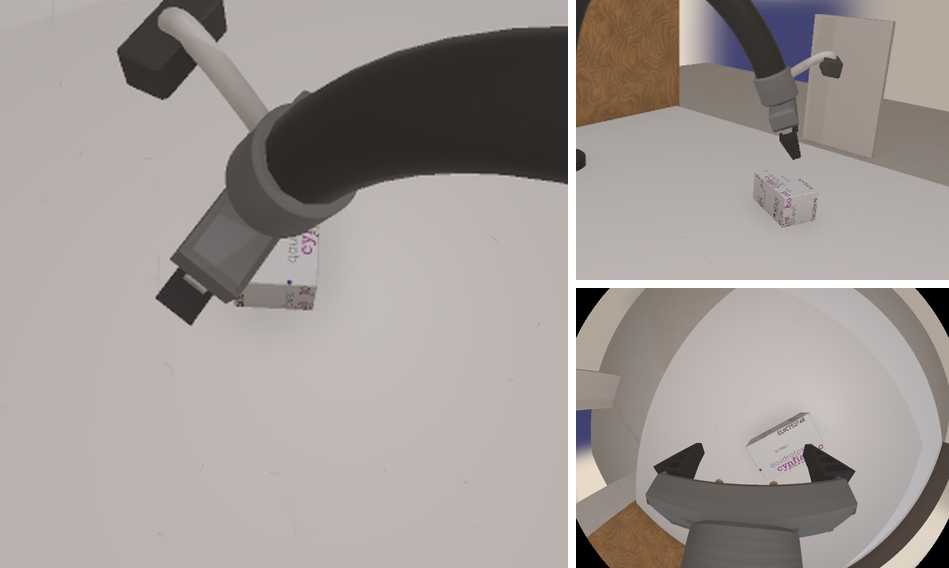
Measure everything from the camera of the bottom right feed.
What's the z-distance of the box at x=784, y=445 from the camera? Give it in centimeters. Looks like 17.4 centimeters.
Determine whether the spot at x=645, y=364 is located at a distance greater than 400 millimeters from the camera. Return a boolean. True
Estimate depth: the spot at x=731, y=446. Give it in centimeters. Depth: 23.0 centimeters.
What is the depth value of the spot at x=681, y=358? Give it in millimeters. The spot at x=681, y=358 sits about 213 millimeters away.
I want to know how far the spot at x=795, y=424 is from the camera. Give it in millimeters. About 169 millimeters from the camera.
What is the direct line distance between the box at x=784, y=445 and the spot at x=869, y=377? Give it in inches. Approximately 9.6 inches.
